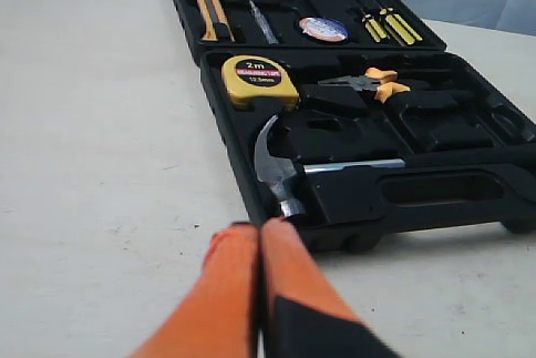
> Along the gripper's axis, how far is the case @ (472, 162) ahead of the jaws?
~26.0 centimetres.
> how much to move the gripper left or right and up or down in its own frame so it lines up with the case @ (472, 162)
Right 15.6 centimetres and down 9.8 centimetres.
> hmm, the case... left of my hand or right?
Right.
